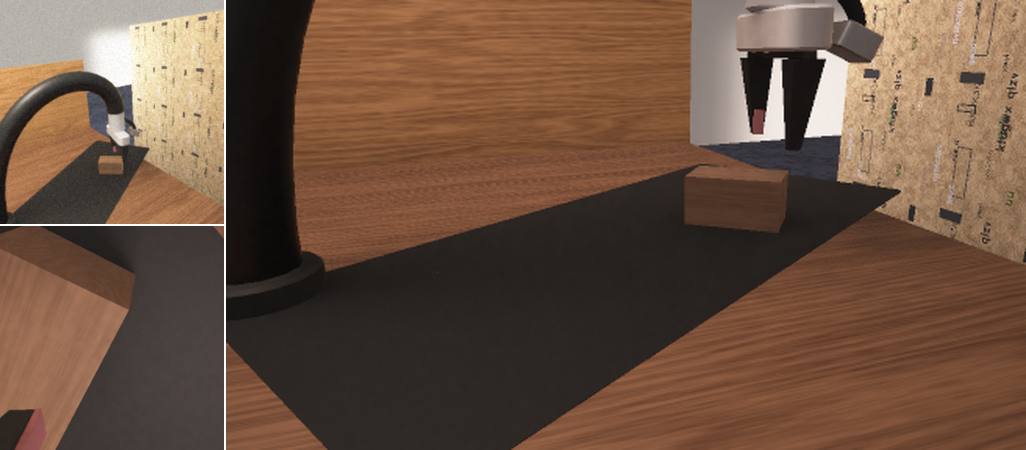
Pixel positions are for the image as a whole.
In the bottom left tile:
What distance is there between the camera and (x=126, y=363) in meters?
0.187

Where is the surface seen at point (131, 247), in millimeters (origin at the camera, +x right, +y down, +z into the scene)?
(10, -46, 155)

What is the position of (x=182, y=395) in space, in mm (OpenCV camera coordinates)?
(45, 37, 193)

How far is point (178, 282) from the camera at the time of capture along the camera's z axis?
160 mm

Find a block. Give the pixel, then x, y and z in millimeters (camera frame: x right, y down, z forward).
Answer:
(31, 332), at (-31, -2, 127)

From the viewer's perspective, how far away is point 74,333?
0.411 ft

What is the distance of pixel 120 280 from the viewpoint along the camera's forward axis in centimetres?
14.2

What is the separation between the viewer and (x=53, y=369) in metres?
0.134

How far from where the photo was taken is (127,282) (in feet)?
0.473

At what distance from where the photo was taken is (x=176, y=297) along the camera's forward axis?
0.538ft

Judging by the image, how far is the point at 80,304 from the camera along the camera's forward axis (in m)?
0.119

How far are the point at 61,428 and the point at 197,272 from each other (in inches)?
4.03
